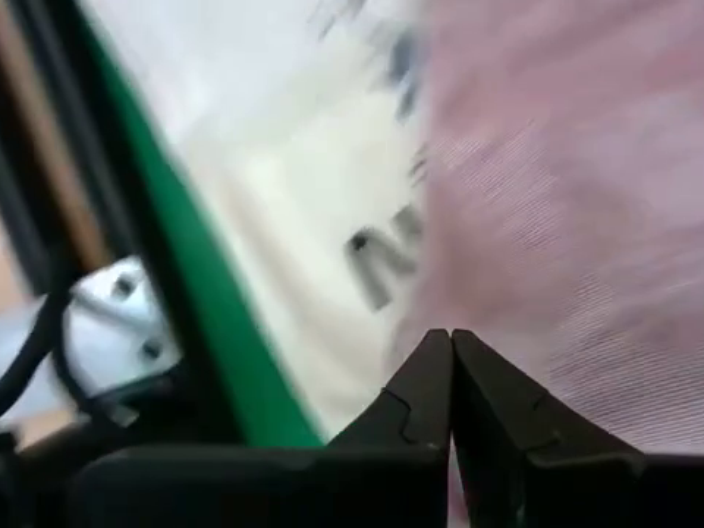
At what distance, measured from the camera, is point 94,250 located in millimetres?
238

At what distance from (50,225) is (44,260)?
17 millimetres

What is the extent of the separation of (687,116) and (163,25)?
0.652 feet

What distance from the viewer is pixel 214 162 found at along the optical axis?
20.8 cm

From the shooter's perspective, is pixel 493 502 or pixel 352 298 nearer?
pixel 493 502

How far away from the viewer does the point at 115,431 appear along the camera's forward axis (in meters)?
0.19

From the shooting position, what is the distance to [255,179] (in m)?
0.20

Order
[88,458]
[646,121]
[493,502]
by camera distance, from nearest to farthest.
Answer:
[493,502]
[646,121]
[88,458]

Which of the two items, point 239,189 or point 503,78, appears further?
point 239,189

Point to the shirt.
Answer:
(650, 220)

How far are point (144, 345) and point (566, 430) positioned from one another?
0.646 ft

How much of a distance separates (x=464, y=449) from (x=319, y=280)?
123 millimetres

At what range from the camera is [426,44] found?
15.7 centimetres

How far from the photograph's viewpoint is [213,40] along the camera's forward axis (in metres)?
0.20

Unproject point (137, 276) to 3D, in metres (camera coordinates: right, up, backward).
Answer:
(-0.092, -0.005, -0.211)

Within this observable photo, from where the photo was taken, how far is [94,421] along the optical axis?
0.19 m

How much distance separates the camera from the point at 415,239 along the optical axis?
0.18 m

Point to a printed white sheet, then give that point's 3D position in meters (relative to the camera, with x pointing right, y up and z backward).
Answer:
(314, 220), at (-0.015, 0.018, -0.196)

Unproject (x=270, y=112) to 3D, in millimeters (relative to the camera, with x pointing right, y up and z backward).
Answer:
(-32, 61, -195)
